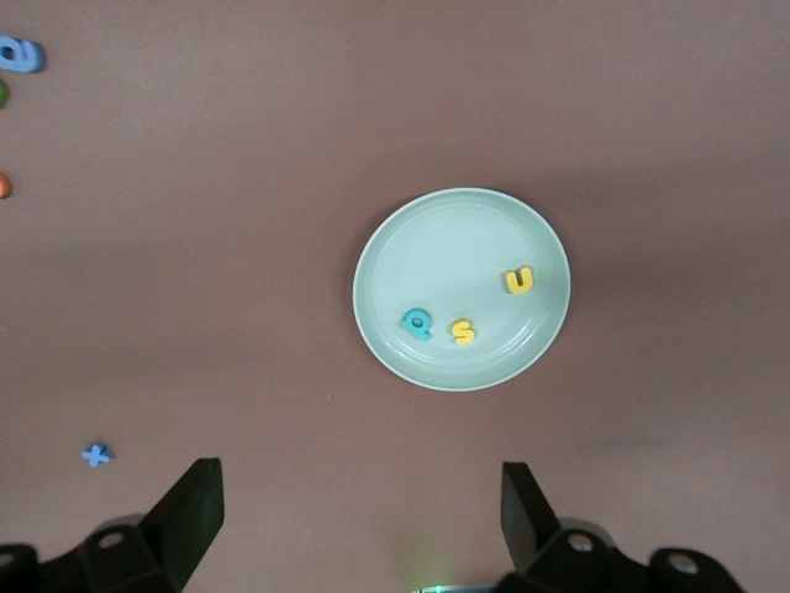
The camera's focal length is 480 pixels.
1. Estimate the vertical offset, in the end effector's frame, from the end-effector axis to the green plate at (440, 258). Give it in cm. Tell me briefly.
6.3 cm up relative to the gripper axis.
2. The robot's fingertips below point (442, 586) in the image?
No.
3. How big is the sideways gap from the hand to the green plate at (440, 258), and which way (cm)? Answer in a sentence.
It's 5.2 cm right.
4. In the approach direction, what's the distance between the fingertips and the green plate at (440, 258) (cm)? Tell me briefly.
Roughly 28.8 cm ahead of the tips.
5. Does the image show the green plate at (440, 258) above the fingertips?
Yes.
